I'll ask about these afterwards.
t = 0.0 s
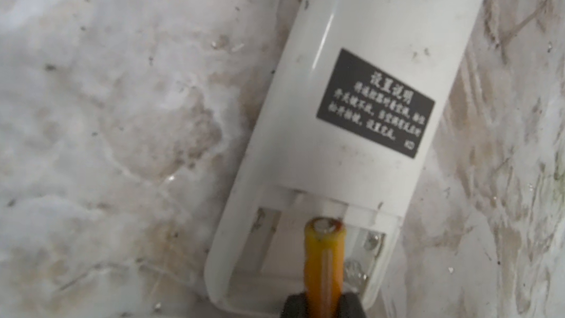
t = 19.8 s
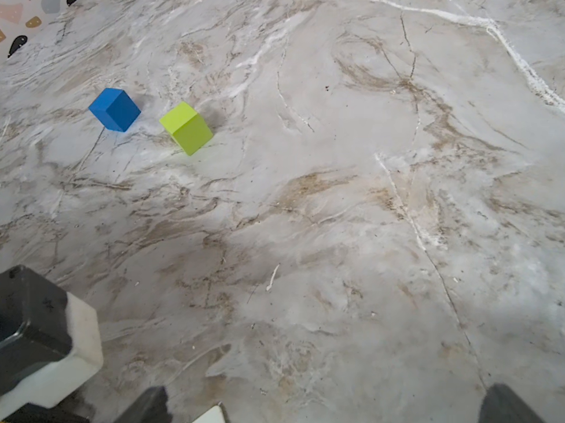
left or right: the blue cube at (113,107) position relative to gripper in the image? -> left
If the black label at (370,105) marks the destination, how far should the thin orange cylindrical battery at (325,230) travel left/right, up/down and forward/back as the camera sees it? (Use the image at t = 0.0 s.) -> right by 1.2 cm, then up by 2.9 cm, then forward by 0.5 cm
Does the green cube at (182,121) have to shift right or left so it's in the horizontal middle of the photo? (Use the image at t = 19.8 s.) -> right
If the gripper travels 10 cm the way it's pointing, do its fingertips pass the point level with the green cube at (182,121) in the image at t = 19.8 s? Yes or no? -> no
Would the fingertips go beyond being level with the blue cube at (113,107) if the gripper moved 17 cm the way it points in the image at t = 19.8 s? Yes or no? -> no
